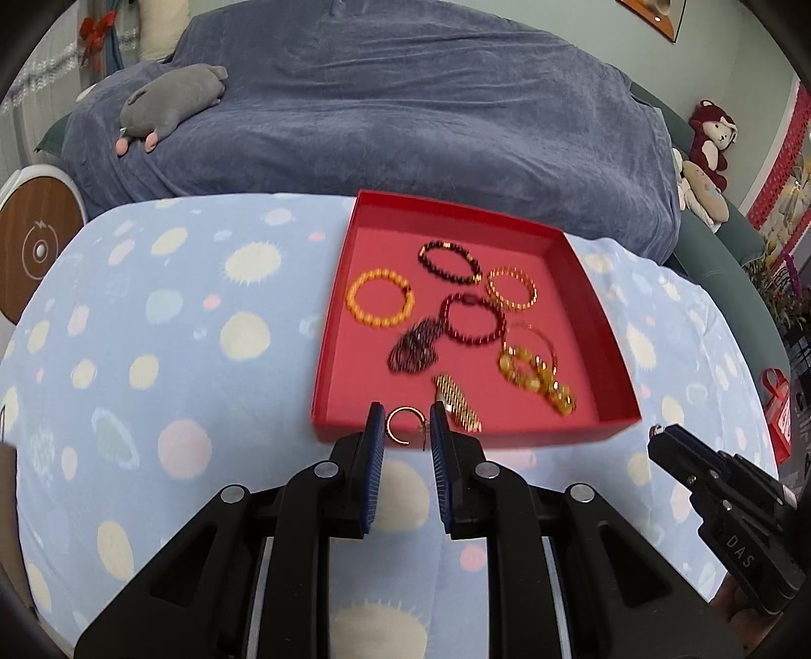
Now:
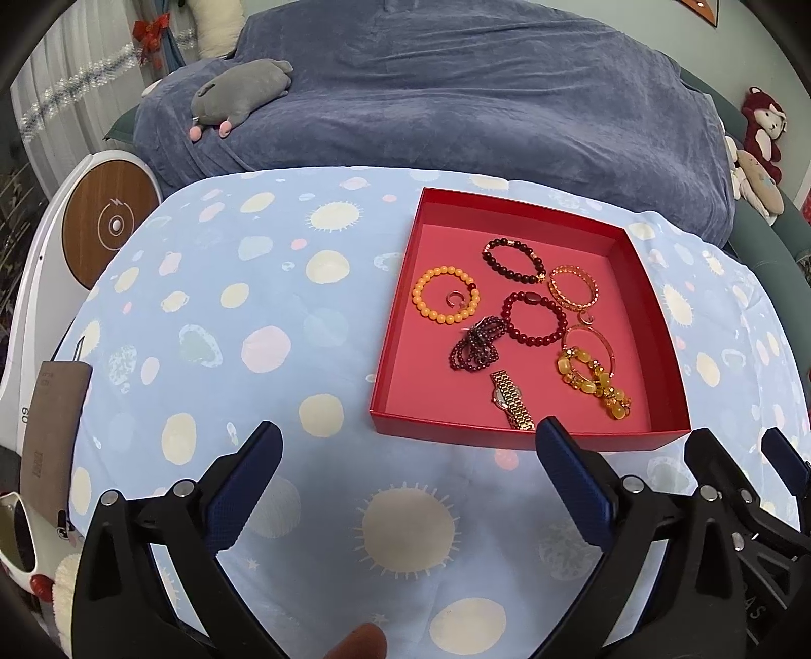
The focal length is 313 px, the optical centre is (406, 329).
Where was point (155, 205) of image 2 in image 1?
[77, 229]
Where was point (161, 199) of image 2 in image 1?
[85, 220]
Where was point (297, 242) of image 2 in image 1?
[210, 300]
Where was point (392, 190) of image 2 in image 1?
[320, 226]
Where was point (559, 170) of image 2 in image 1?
[502, 188]
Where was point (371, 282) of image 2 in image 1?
[297, 357]
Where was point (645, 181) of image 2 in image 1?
[591, 198]
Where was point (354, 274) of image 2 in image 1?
[276, 346]
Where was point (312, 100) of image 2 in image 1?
[244, 110]
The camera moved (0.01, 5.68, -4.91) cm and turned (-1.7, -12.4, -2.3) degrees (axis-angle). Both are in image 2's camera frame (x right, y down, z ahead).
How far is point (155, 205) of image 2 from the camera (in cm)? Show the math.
Same point in image 1: (77, 229)
Lens distortion: too large to triangulate
Estimated depth ≈ 80.2 cm
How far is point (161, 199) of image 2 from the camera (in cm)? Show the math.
Same point in image 1: (85, 220)
Lens distortion: too large to triangulate
Estimated depth ≈ 82.2 cm
